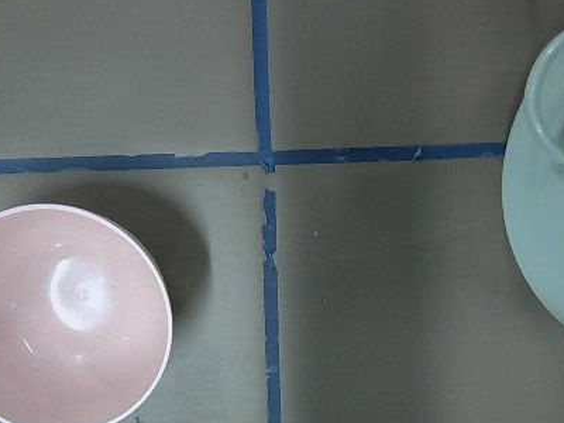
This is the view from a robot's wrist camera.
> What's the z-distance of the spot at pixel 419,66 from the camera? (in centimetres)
44.8cm
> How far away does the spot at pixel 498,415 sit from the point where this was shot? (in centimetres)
48.1cm
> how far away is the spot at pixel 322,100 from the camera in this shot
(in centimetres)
45.0cm
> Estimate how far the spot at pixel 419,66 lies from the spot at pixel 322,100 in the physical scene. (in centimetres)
6.8cm
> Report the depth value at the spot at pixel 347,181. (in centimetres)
45.7cm
